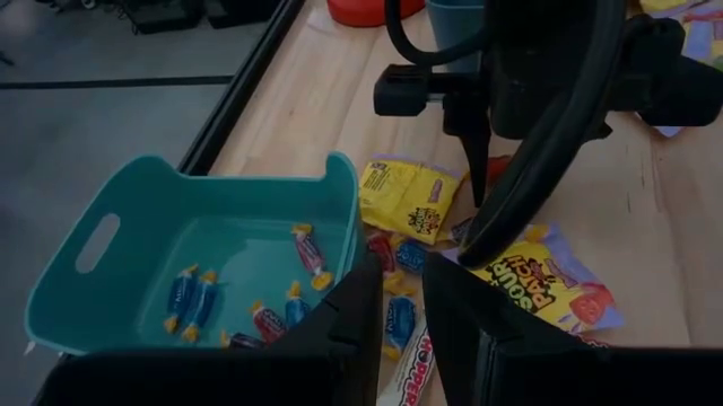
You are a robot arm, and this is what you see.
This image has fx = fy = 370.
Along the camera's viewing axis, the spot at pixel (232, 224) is 32.0 cm out.
